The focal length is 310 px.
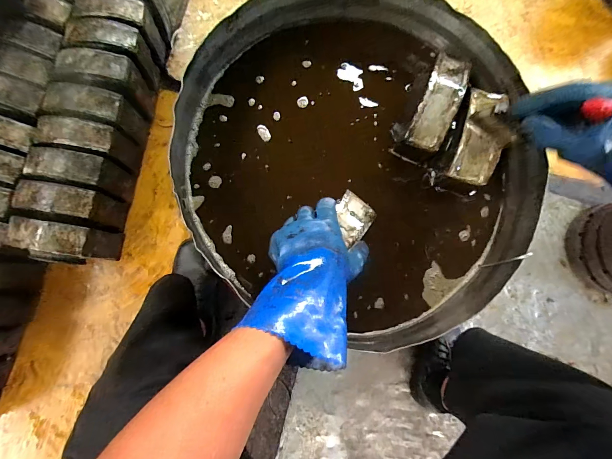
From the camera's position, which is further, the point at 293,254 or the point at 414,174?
the point at 414,174

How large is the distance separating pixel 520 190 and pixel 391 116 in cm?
25.5

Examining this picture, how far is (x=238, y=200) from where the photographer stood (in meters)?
0.52

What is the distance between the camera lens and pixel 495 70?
52.8 centimetres

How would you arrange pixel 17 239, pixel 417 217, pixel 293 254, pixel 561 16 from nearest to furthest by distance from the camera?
pixel 293 254, pixel 417 217, pixel 17 239, pixel 561 16

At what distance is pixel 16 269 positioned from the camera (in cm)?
70.7

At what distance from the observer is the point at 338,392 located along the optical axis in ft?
2.55

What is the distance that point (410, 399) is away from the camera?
0.80 metres

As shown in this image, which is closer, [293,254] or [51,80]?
[293,254]

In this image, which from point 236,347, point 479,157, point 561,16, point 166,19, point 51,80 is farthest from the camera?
point 561,16

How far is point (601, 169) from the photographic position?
301 mm

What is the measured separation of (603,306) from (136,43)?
1.45 meters

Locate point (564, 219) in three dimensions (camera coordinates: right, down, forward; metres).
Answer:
(0.761, -0.029, 0.902)

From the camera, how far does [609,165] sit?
11.64 inches

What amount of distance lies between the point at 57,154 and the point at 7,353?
0.48 m

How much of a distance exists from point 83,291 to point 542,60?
1.58 metres

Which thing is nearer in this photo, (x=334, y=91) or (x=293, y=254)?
(x=293, y=254)

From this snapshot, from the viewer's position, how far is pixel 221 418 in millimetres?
237

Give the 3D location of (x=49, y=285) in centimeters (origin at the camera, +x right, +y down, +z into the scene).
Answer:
(-64.2, 14.1, 76.5)

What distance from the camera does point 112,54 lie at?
693 mm

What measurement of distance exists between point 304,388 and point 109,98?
0.82m

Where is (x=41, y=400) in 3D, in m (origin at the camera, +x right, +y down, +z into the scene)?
(-0.664, 0.428, 0.767)

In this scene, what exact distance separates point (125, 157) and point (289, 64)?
0.47m
